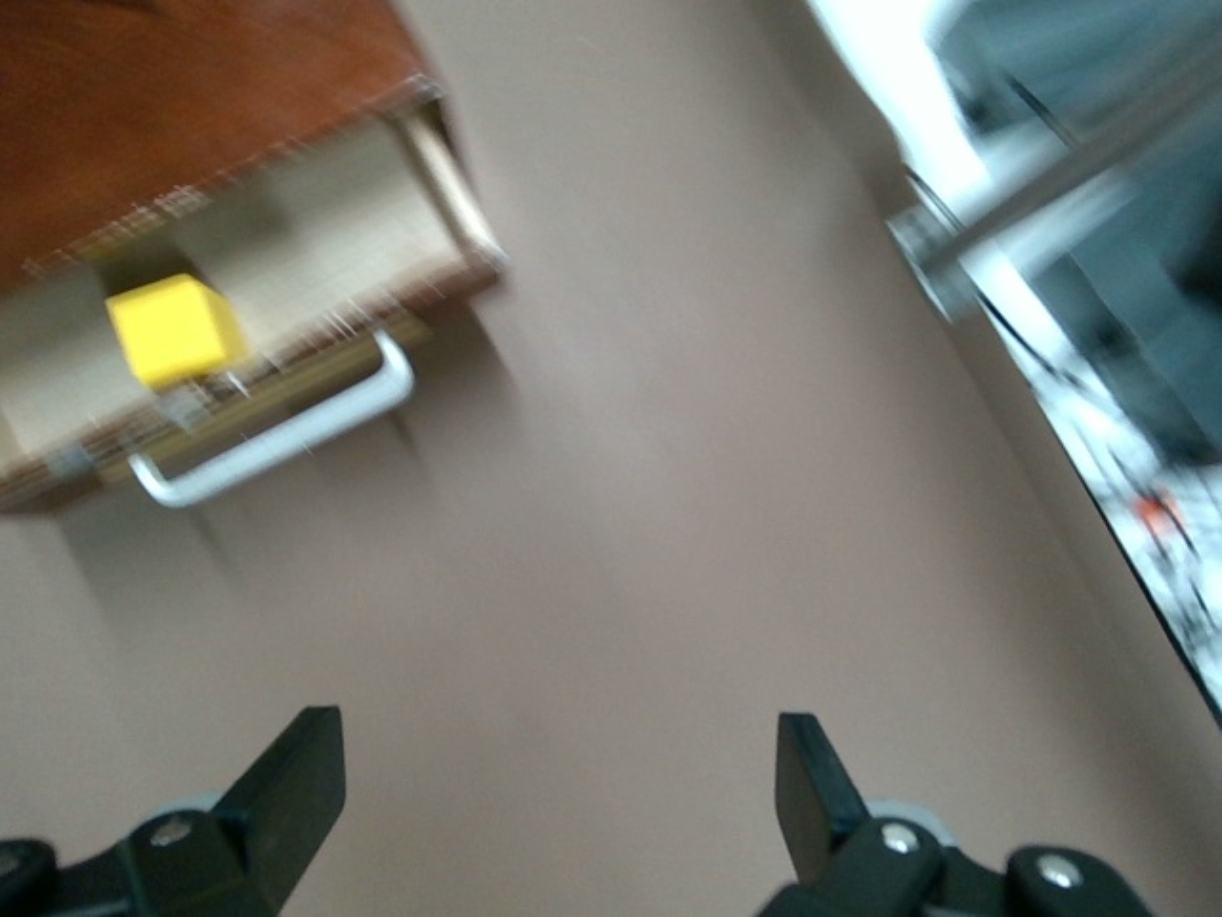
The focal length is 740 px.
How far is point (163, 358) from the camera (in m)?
0.406
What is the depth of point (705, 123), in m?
0.622
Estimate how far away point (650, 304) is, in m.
0.607
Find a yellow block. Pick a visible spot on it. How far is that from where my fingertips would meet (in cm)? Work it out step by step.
Where the fingertips would meet: pixel (567, 730), depth: about 16.4 cm
Yellow block: pixel (176, 325), depth: about 41.0 cm
Forward = object depth - fingertip depth = 41.0 - 16.4 = 24.6 cm
Right of the fingertips: about -23.5 cm
Down from the fingertips: about -13.6 cm
Straight-line distance = sqrt(forward^2 + right^2 + down^2) = sqrt(24.6^2 + (-23.5)^2 + (-13.6)^2) = 36.6 cm
